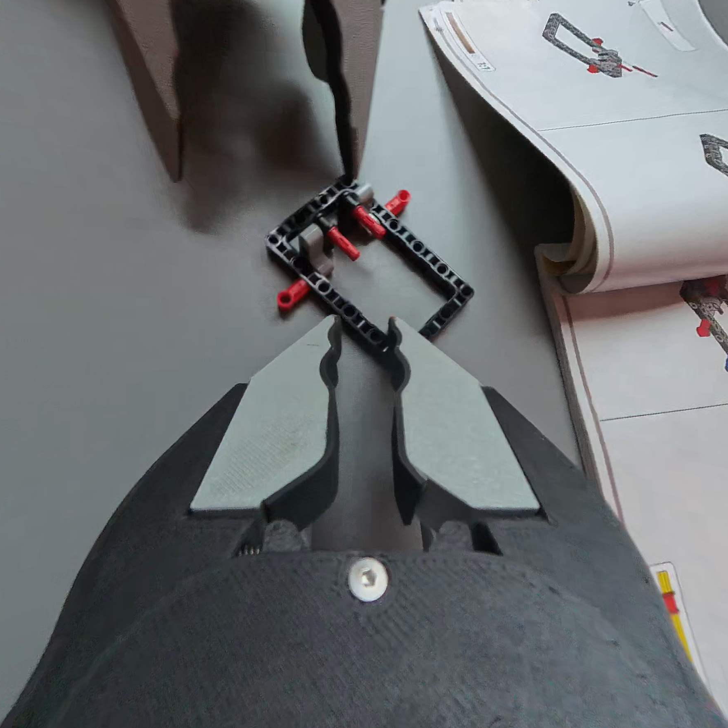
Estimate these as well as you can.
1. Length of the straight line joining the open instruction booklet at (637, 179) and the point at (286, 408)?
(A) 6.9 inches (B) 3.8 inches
A
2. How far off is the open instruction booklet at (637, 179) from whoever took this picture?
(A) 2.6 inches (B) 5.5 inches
B
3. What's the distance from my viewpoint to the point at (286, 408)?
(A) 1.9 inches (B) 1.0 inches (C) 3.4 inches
C
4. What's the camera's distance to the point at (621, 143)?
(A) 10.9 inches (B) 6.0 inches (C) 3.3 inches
B
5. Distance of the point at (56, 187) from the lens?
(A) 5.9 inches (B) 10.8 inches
A
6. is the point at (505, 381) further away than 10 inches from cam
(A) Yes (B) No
B
